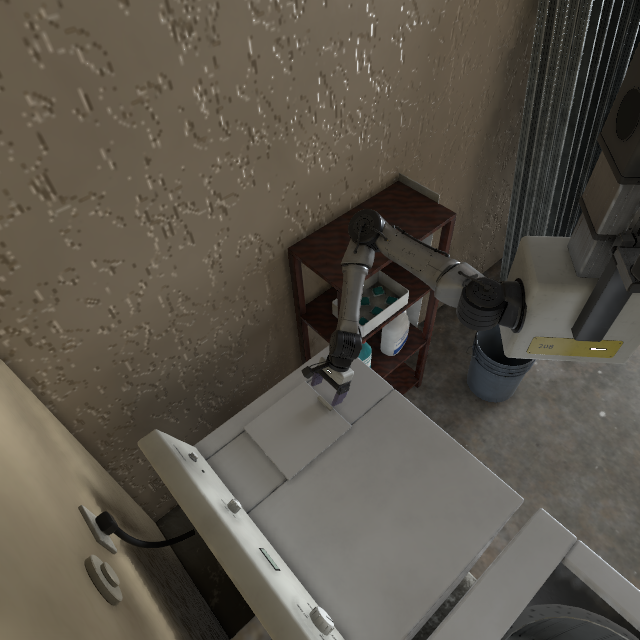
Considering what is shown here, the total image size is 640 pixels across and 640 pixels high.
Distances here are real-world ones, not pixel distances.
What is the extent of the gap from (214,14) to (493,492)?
1340mm

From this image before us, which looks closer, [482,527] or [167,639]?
[167,639]

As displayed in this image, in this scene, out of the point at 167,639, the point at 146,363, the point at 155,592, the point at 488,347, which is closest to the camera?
the point at 167,639

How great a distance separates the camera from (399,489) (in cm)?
131.7

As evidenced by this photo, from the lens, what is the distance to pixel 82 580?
0.648 m

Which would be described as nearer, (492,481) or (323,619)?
(323,619)

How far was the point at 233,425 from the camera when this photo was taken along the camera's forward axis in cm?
146.1

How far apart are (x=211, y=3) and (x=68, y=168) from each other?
0.472 m

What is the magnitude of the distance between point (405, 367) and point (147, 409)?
4.670 feet

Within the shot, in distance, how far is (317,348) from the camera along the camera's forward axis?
2266mm

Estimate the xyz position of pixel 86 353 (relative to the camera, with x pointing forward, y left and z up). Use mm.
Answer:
(1379, 654, -94)

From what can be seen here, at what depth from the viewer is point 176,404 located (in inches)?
70.50

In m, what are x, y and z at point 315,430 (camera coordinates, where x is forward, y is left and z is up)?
(1.431, 0.013, -0.321)

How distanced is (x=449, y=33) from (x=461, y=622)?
1.724 metres

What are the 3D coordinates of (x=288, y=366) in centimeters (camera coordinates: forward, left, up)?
(218.1, 14.0, -20.6)

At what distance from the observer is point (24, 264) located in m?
1.115

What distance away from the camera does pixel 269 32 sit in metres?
1.197

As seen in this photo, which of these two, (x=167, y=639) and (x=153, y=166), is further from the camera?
(x=153, y=166)

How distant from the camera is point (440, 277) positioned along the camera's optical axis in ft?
3.976

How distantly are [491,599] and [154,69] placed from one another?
1.403 meters

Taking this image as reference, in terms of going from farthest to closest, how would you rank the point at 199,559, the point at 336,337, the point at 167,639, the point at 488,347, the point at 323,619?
the point at 488,347 → the point at 199,559 → the point at 336,337 → the point at 323,619 → the point at 167,639

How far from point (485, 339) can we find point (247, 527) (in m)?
1.783

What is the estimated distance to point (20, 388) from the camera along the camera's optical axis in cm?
119.4
